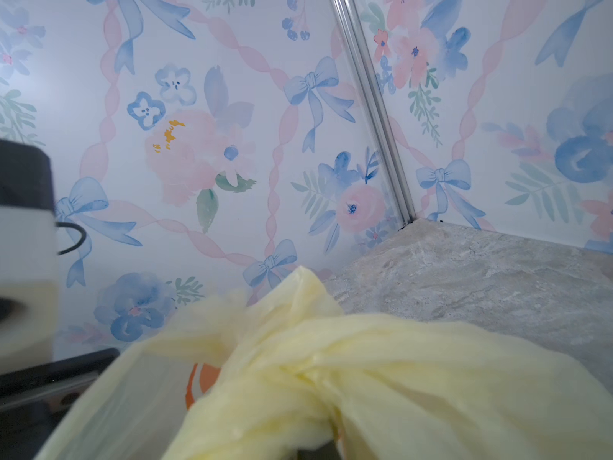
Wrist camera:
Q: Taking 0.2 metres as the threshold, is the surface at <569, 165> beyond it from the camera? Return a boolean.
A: true
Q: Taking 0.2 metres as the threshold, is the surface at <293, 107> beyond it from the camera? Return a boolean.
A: true
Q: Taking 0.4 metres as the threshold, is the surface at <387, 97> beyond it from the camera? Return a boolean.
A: true
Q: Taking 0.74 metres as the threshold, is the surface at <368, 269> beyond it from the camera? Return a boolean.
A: false
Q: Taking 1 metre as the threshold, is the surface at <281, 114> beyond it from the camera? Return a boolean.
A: false
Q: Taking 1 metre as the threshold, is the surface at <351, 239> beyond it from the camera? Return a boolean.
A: false
